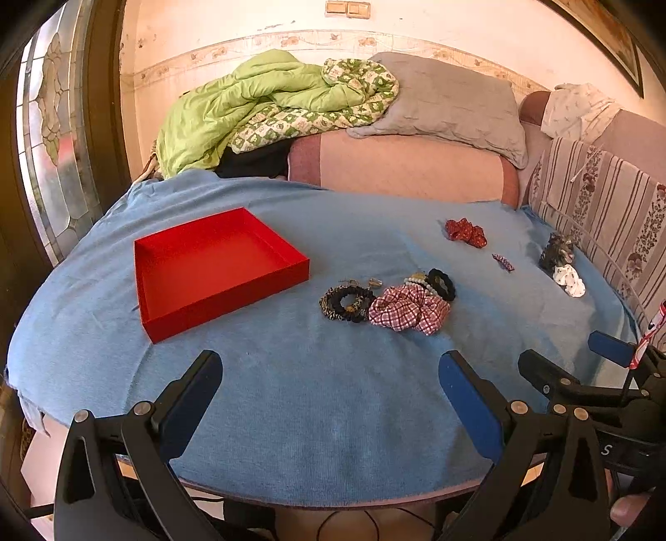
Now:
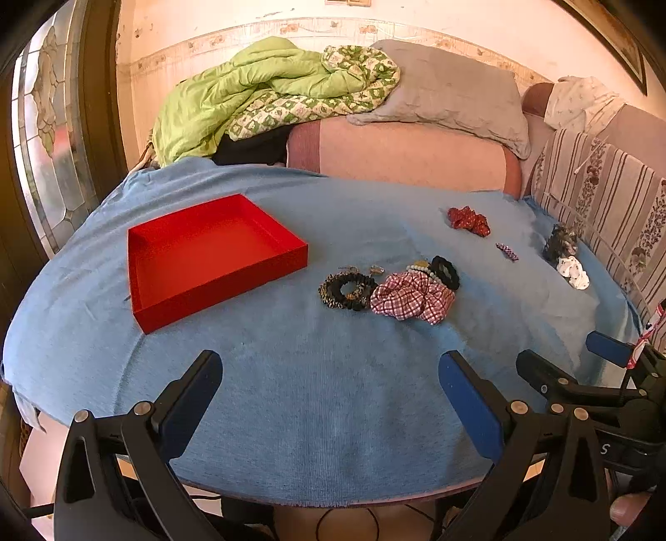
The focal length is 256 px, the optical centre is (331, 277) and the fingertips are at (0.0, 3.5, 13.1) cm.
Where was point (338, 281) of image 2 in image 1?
[338, 294]
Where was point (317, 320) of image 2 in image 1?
[318, 331]
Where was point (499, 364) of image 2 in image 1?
[493, 372]
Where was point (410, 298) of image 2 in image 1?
[406, 310]
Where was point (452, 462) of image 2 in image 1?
[447, 466]
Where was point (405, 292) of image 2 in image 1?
[402, 305]
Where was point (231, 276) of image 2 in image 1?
[236, 289]
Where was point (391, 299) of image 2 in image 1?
[388, 311]
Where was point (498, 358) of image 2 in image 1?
[491, 366]
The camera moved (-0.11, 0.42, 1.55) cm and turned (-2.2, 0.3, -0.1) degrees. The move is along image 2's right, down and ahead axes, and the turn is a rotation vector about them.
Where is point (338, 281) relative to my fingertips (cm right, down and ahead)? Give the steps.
Same point in image 1: (338, 294)
Lens distortion: small
With the camera's turn undone = (338, 294) rotated by (2.2, -0.3, 0.1) degrees = (337, 284)
Shift in y = 284 - 281 = 3 px, too small to triangulate
Depth by eye: about 31.1 cm
Right of the camera = (x - centre x) * depth / focal length = (338 - 331) * 31.1 / 256 = 0.9 cm
Down from the camera = (y - centre y) * depth / focal length = (281 - 277) * 31.1 / 256 = 0.5 cm
From the fingertips = (right, down, depth) - fingertips = (0.9, 0.5, 31.1) - (0.0, 3.5, 13.1) = (0.9, -3.0, 18.0) cm
Is that point where the fingertips would close? no
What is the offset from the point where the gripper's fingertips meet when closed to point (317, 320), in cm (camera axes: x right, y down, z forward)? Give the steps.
Same point in image 1: (318, 331)
Lens distortion: small
With the camera's turn undone = (318, 331) rotated by (2.2, -0.3, 0.1) degrees = (317, 321)
Shift in y = 321 - 320 = 1 px, too small to triangulate
Depth by eye: about 27.9 cm
Right of the camera = (x - centre x) * depth / focal length = (317 - 331) * 27.9 / 256 = -1.5 cm
Down from the camera = (y - centre y) * depth / focal length = (320 - 277) * 27.9 / 256 = 4.7 cm
From the fingertips = (right, down, depth) - fingertips = (-1.5, 4.7, 27.9) - (0.0, 3.5, 13.1) = (-1.5, 1.2, 14.8) cm
Is that point where the fingertips would close? no
